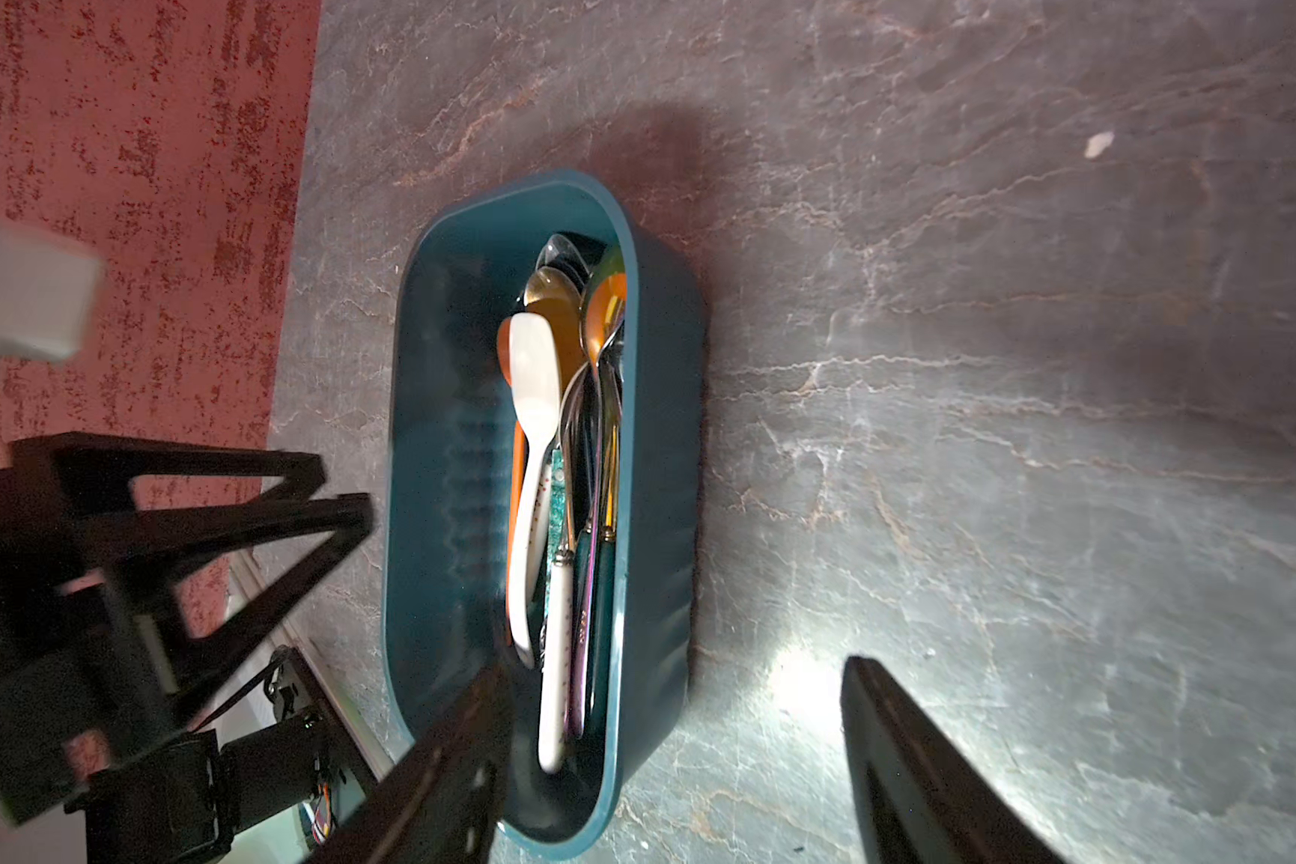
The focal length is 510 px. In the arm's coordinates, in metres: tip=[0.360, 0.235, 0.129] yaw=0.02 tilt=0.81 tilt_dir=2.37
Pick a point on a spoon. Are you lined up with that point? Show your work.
Spoon: at (531, 338)
Where the gripper would land if lowered vertically: (861, 573)
Offset right in the image ≈ -0.146 m
Offset up in the image ≈ 0.094 m
Image right, in the arm's axes = (cos(yaw), sin(yaw)) = (cos(0.02), sin(0.02)) = (1.000, 0.020)
Image up, in the arm's axes = (-sin(yaw), cos(yaw)) = (-0.020, 1.000)
Move = offset right * image right + offset up * image up = -0.146 * (1.000, 0.020) + 0.094 * (-0.020, 1.000) = (-0.148, 0.091) m
New position = tip + move = (0.360, 0.235) + (-0.148, 0.091) = (0.212, 0.326) m
Length of the move = sqrt((-0.148)^2 + 0.091^2) = 0.174 m
Lined up (within 0.02 m)? 0.174 >= 0.02, so no
